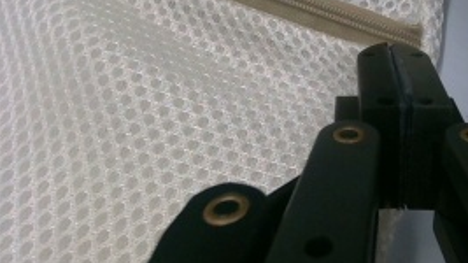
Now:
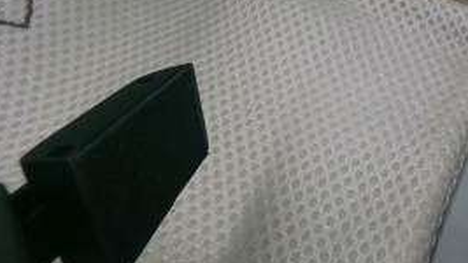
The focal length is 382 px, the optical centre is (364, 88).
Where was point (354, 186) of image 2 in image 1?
out of view
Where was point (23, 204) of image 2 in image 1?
on the gripper
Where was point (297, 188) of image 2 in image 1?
out of view
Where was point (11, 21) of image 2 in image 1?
out of view
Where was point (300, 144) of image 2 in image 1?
out of view
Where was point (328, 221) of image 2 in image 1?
out of view
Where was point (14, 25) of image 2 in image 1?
out of view
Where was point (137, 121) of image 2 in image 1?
on the gripper
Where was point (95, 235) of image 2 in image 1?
on the gripper
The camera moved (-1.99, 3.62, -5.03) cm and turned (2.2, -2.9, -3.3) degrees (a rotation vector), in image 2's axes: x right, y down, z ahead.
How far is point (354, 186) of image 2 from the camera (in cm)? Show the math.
Match in image 1: out of view, so can't triangulate
Depth by eye ≈ 12.3 cm
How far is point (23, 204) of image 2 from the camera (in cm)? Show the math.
Match in image 1: it moves with the camera, so can't triangulate
Depth by eye ≈ 5.3 cm
